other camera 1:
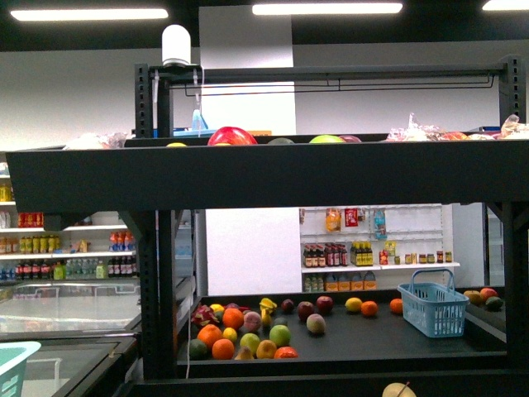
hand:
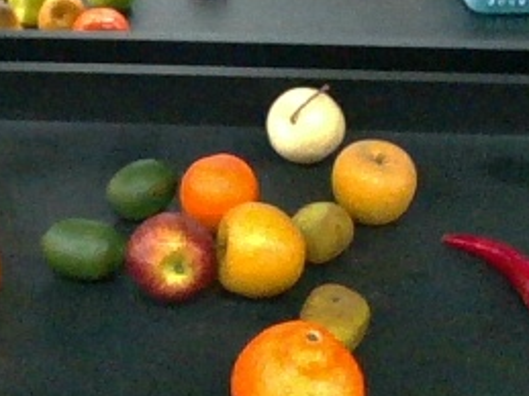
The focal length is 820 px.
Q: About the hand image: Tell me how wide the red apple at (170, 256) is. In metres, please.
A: ~0.080 m
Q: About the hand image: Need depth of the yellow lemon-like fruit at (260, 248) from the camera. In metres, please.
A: ~0.721 m
